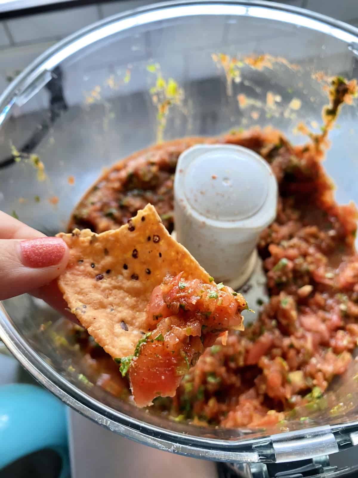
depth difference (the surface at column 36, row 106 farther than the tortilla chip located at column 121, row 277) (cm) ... 4.1
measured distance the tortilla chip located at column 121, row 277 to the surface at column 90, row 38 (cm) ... 9.9
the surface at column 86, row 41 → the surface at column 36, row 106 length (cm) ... 3.1
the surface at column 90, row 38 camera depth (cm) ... 22.3
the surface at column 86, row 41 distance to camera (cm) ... 22.2
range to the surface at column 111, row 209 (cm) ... 23.3
